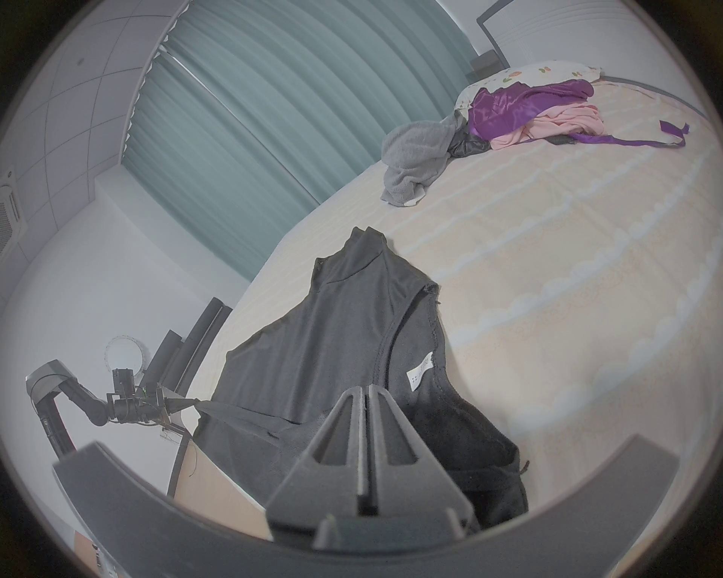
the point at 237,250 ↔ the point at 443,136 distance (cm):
242
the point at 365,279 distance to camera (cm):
27
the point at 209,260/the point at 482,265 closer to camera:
point at 482,265
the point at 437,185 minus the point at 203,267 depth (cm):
-167
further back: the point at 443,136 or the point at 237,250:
point at 237,250
